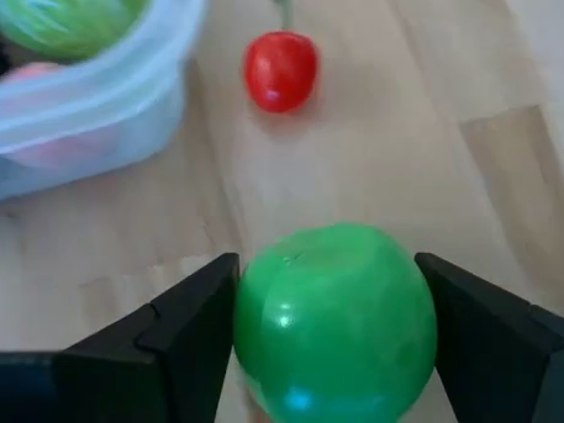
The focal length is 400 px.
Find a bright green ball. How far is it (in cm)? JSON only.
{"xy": [335, 318], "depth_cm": 8.0}
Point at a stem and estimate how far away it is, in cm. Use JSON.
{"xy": [285, 6], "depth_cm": 15.1}
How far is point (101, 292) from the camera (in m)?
0.120
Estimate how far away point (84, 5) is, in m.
0.112
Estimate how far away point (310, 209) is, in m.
0.130
